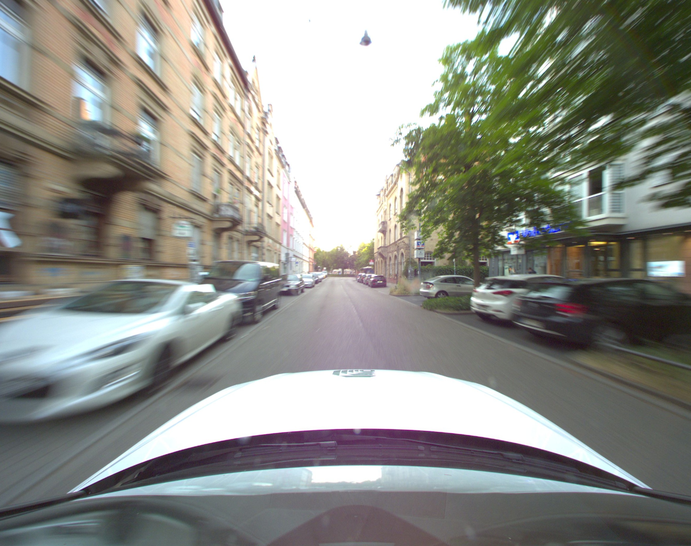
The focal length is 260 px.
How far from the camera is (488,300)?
7808 mm

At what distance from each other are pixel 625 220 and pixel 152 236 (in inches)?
792

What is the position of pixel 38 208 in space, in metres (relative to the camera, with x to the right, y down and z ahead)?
(-7.50, -1.49, 6.22)

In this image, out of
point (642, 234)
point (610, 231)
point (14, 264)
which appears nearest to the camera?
point (14, 264)

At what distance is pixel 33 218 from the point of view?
6.15 m

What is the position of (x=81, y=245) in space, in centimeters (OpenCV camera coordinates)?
(-782, -75, 751)

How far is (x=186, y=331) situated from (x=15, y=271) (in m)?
5.67

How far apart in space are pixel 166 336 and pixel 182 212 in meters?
10.8

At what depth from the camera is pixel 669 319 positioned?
4.97 metres

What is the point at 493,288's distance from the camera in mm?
7804

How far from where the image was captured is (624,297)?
521 cm

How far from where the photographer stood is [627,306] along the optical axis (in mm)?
4830

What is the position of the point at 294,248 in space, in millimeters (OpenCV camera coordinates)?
(-9709, -3894, 45326)

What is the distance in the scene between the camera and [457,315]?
9494mm

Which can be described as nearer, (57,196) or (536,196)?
(57,196)

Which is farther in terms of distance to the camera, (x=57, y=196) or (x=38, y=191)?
(x=57, y=196)

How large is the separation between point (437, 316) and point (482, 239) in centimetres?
441

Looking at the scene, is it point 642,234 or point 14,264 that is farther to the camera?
point 642,234

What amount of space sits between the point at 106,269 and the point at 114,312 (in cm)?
668

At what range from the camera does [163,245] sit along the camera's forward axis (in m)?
10.7

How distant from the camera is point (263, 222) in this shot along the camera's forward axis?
25.3 m

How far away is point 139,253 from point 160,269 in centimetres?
107

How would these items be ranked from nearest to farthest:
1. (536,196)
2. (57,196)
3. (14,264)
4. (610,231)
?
(14,264)
(57,196)
(536,196)
(610,231)
